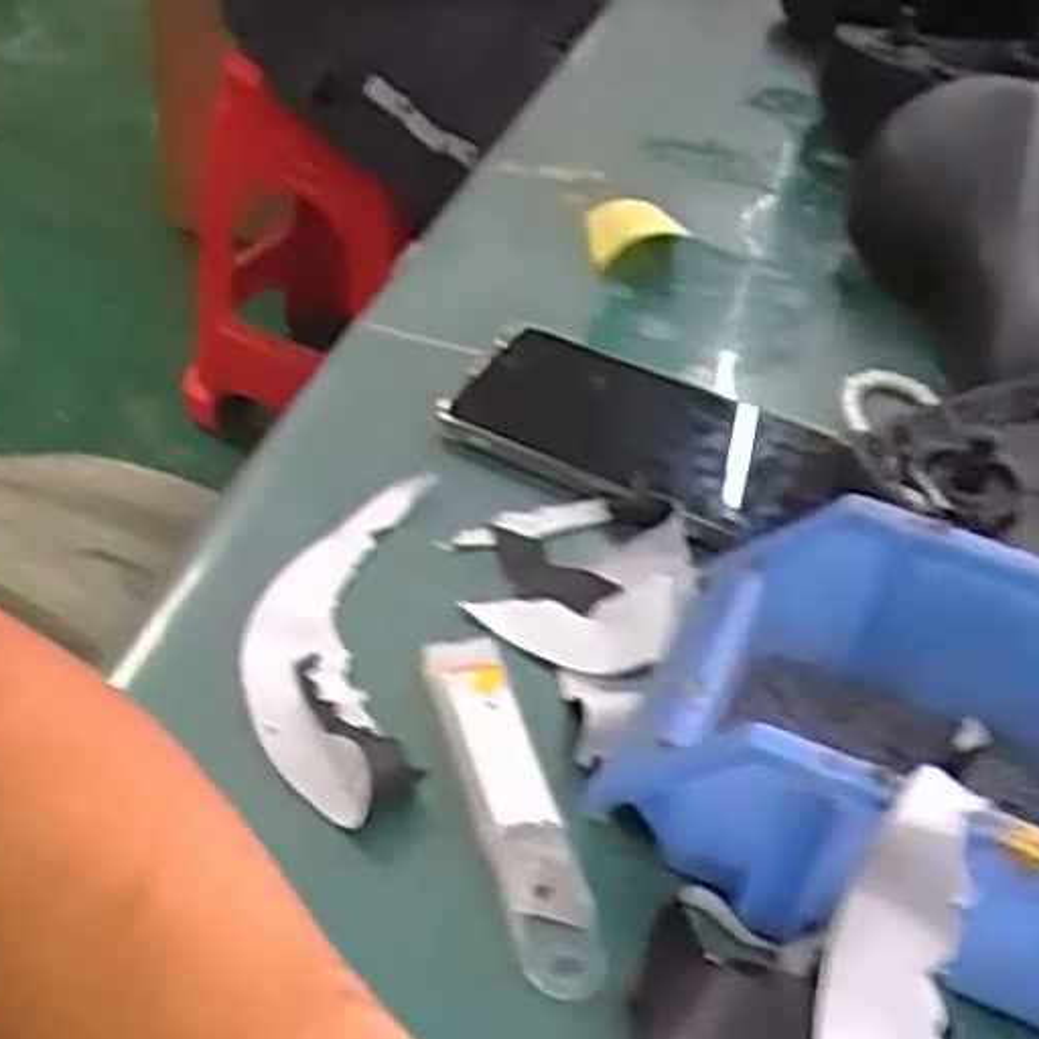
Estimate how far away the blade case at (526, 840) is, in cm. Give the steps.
Opposite edges: (456, 643), (581, 1000)
Real span ≈ 11.7 cm
Apparent span = √((581 - 456)² + (1000 - 643)²) = 378 px
Focal length ≈ 1270 px
Distance = focal length · real span / apparent span = 1270 · 11.7 / 378 = 39.3 cm
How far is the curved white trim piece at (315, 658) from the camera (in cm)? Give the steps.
Opposite edges: (385, 487), (356, 831)
Real span ≈ 12.0 cm
Apparent span = √((385 - 356)² + (831 - 487)²) = 345 px
Distance = focal length · real span / apparent span = 1270 · 12.0 / 345 = 44.2 cm
